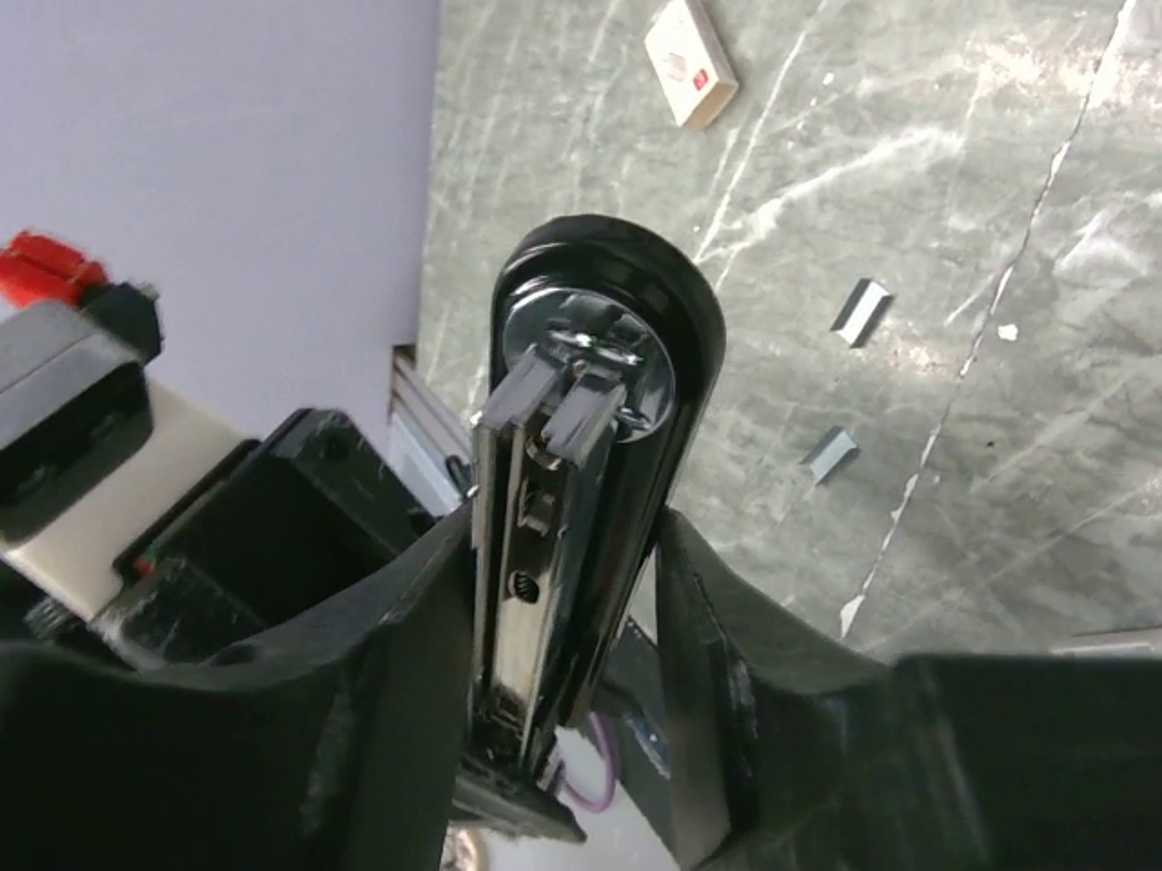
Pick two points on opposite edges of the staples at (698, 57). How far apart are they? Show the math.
Real size: about 3.5 cm
Edges: (657, 77), (721, 47)
Size in the image = sqrt((721 - 657)^2 + (77 - 47)^2) = 71 px
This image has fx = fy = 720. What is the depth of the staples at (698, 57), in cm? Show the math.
Depth = focal length * real size / size in the image = 720 * 3.5 / 71 = 35.5 cm
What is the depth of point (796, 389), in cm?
32.7
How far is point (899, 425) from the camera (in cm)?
28.6
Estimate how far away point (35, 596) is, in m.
0.206
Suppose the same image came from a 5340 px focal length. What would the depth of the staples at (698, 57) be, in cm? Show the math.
Depth = focal length * real size / size in the image = 5340 * 3.5 / 71 = 263.2 cm
